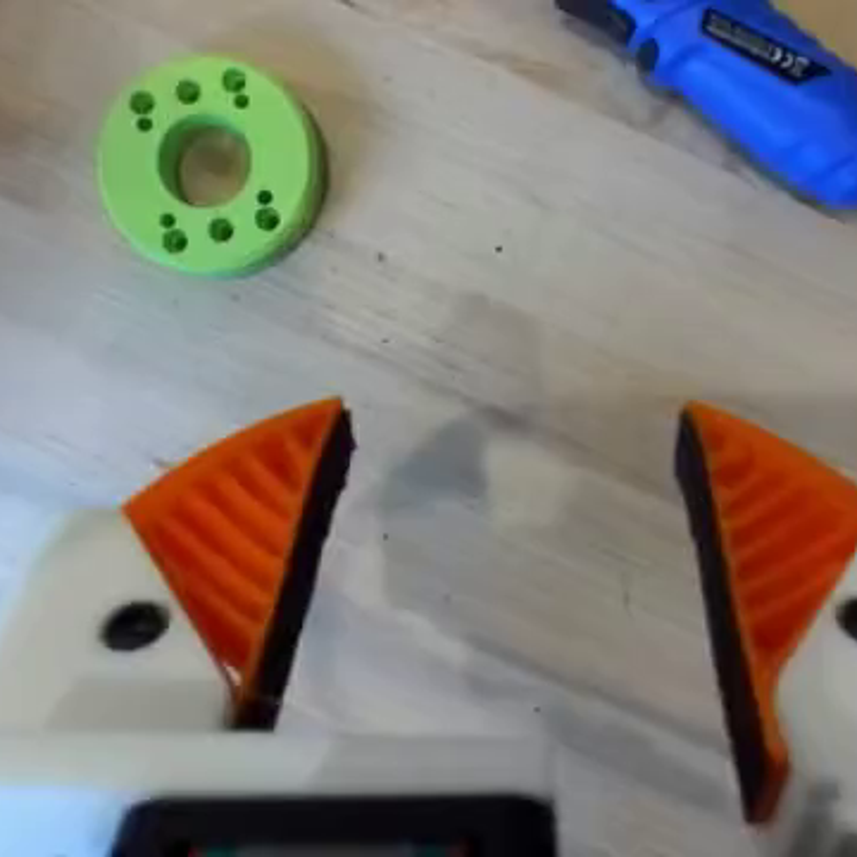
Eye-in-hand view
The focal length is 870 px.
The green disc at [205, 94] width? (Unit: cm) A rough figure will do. About 9 centimetres.
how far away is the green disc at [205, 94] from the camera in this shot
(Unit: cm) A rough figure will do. About 35 centimetres.
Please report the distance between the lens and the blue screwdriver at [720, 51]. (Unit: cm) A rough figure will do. About 33 centimetres.
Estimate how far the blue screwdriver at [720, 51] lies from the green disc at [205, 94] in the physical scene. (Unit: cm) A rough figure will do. About 20 centimetres.
